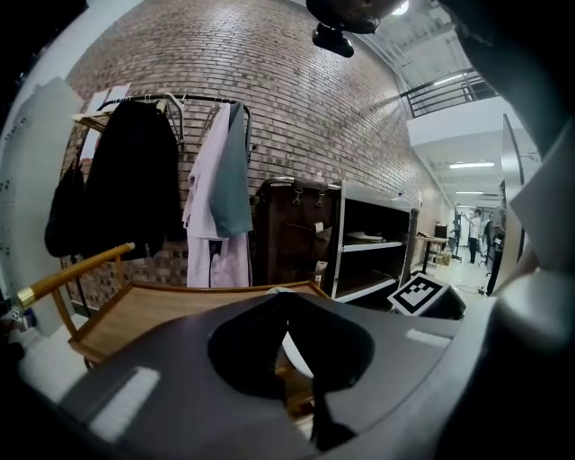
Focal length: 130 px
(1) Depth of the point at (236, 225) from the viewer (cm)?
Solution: 40.1
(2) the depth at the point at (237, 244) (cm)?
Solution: 49.3
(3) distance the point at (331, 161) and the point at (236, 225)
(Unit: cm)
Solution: 105.7
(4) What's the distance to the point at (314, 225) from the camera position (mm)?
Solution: 503
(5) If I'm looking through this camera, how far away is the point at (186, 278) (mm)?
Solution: 733
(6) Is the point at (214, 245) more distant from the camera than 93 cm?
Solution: No.
